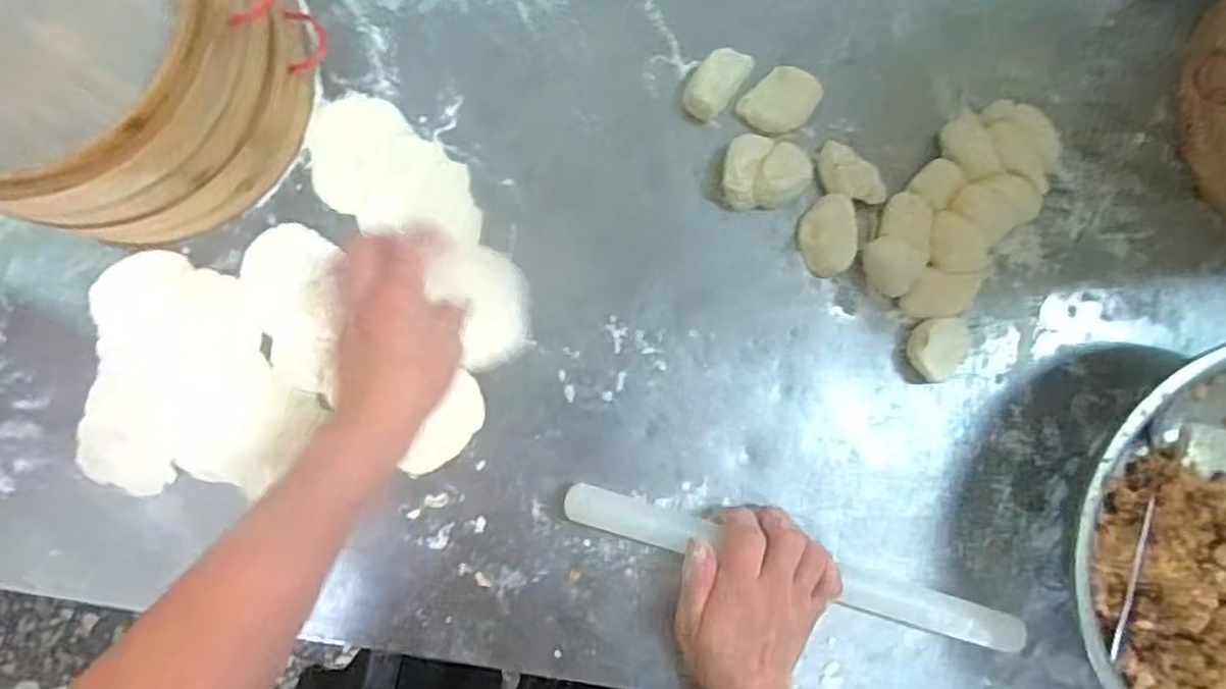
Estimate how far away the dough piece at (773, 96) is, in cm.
47.1
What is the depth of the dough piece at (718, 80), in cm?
46.4
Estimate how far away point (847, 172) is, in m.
0.454
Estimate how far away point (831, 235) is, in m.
0.461
